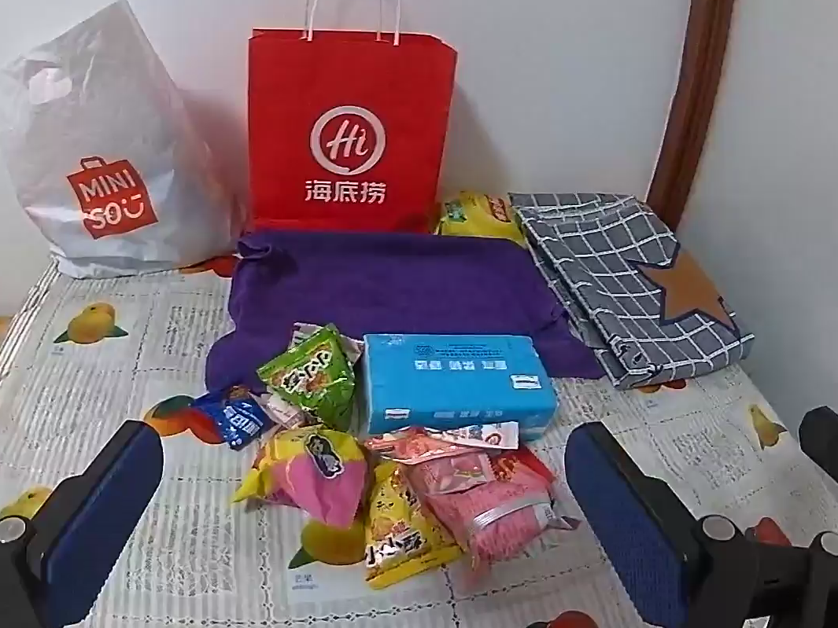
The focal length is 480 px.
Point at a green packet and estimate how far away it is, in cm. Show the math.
Pixel: (312, 377)
Opposite edges: (290, 345), (352, 420)
Size in pixels = √((352 - 290)² + (420 - 345)²) = 97 px
True size ≈ 7.9 cm
Depth = focal length × true size / size in pixels = 480 × 7.9 / 97 = 39.1 cm
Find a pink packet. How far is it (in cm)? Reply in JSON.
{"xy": [488, 496], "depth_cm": 29.5}
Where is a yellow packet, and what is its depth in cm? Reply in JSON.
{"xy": [476, 213], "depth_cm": 65.1}
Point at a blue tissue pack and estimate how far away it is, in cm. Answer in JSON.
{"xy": [456, 382], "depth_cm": 37.2}
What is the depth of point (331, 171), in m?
0.555
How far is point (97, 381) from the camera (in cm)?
40.6
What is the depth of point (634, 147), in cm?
71.7
